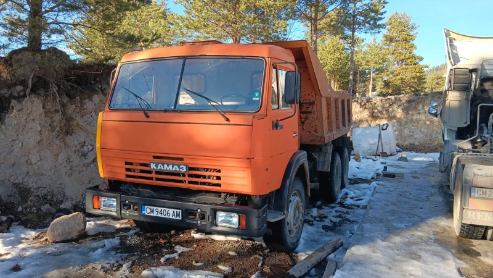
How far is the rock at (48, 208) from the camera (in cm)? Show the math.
Edge pixels: (42, 206), (54, 213)
Real size ~ 26.4 cm
Size in pixels = sqrt((54 - 42)**2 + (213 - 206)**2) = 14 px
Focal length ~ 330 px
Depth = focal length * real size / size in pixels = 330 * 26.4 / 14 = 622.3 cm
